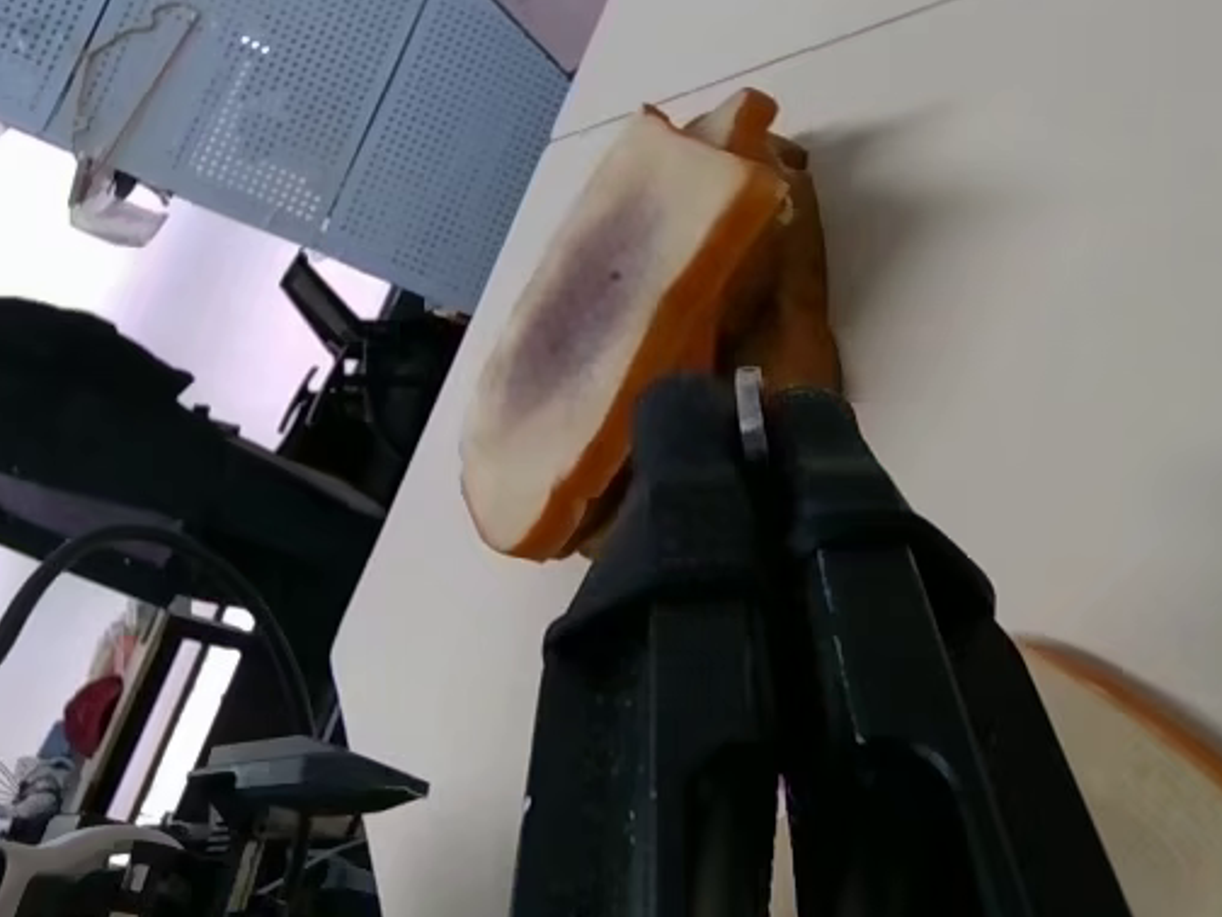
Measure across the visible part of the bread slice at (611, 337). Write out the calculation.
True size ≈ 13.4 cm
Endpoints: (493, 546), (719, 150)
Apparent size = √((719 - 493)² + (546 - 150)²) = 456 px
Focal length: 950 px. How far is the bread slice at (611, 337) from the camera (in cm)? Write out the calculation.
Depth = focal length · true size / apparent size = 950 · 13.4 / 456 = 27.9 cm
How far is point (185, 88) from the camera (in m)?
1.400
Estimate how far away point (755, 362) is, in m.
0.264
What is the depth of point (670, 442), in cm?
8.3
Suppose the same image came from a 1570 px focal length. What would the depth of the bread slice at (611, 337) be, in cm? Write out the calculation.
Depth = focal length · true size / apparent size = 1570 · 13.4 / 456 = 46.1 cm
